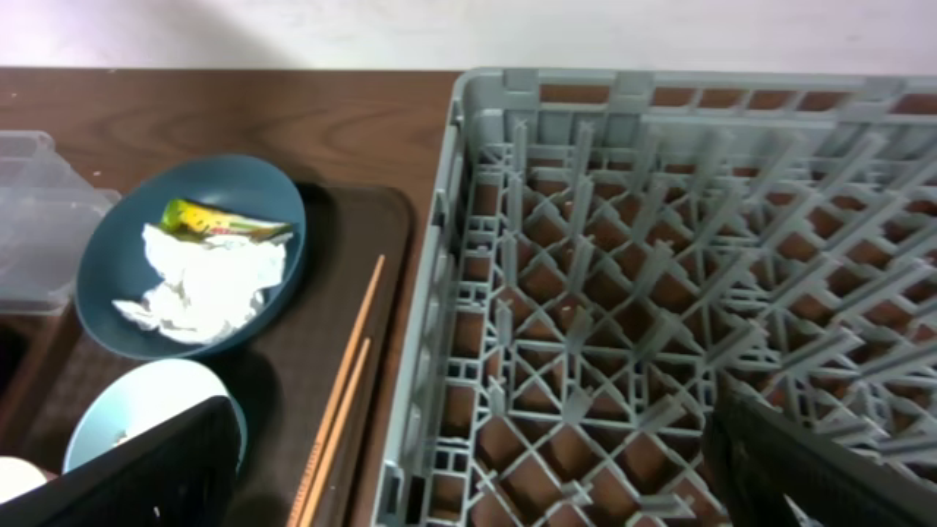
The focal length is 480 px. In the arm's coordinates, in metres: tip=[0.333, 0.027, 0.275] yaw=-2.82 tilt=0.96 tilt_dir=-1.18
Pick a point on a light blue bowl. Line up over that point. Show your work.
Light blue bowl: at (161, 388)
Going straight down, the gripper lands at: (501, 507)
Offset right in the picture ≈ -0.264 m
Offset up in the picture ≈ 0.081 m
Picture right, in the arm's axes = (cos(yaw), sin(yaw)) = (cos(-2.82), sin(-2.82)) = (-0.949, -0.316)
Picture up, in the arm's axes = (-sin(yaw), cos(yaw)) = (0.316, -0.949)
Move = offset right · picture right + offset up · picture up = -0.264 · (-0.949, -0.316) + 0.081 · (0.316, -0.949) = (0.276, 0.007) m
Goal = tip + move = (0.333, 0.027) + (0.276, 0.007) = (0.609, 0.034) m
Distance to move = √(0.276² + 0.007²) = 0.276 m
Lined up already (within 0.02 m)? 0.276 ≥ 0.02, so no
